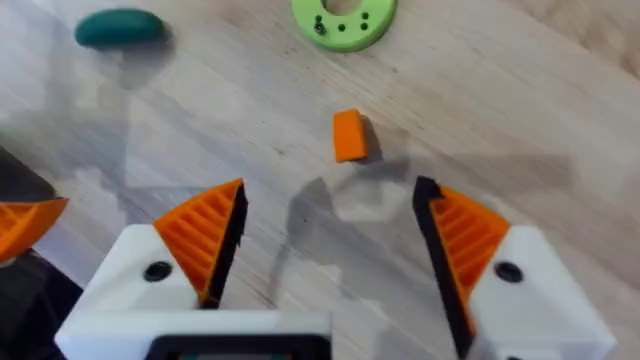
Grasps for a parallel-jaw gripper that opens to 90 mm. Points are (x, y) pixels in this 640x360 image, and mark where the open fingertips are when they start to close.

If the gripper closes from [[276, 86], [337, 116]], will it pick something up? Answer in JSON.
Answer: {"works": false, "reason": "finger_hits_object"}

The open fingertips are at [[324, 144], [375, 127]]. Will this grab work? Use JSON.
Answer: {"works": true}

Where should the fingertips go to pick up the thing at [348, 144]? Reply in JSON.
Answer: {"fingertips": [[321, 140], [378, 128]]}

